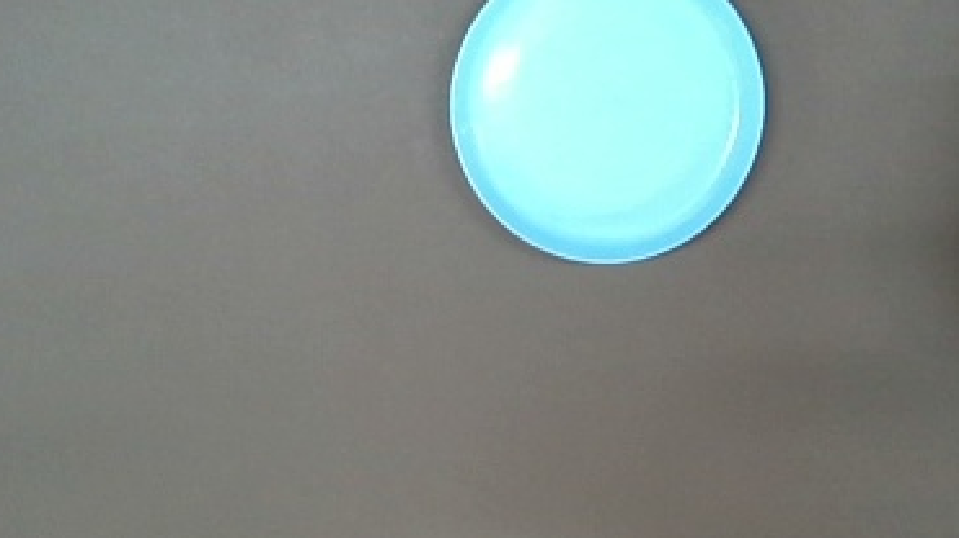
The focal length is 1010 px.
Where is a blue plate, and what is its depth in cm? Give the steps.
Position in the image: (608, 104)
Endpoints: (451, 104), (763, 104)
Size in pixels = 763 - 451 = 312 px
True size ≈ 18.6 cm
Depth = focal length × true size / size in pixels = 1010 × 18.6 / 312 = 60.2 cm
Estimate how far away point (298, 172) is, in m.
0.626
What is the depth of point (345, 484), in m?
0.661
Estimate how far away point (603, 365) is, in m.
0.638
